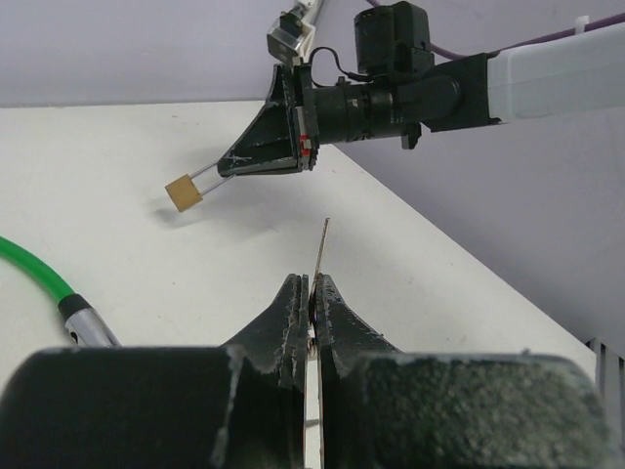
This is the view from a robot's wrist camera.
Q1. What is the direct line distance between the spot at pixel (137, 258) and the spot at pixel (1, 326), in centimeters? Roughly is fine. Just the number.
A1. 11

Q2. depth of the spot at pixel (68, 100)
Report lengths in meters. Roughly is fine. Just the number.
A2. 0.49

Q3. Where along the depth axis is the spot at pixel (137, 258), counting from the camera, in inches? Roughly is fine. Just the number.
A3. 14

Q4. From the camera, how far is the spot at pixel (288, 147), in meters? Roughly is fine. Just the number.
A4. 0.37

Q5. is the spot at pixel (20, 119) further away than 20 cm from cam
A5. yes

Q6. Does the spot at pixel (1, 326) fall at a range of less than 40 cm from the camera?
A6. yes

